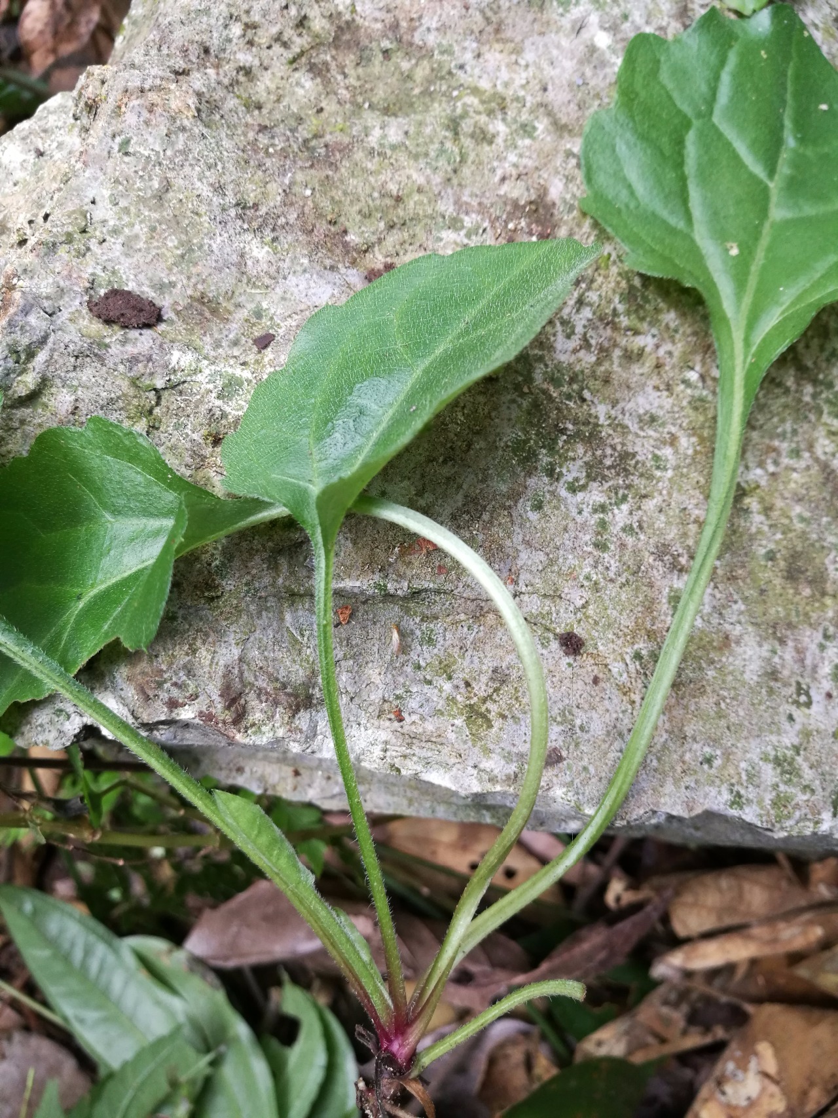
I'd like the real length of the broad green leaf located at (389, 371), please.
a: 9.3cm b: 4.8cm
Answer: b
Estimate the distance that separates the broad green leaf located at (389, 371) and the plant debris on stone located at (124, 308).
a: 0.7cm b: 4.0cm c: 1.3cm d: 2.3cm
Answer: b
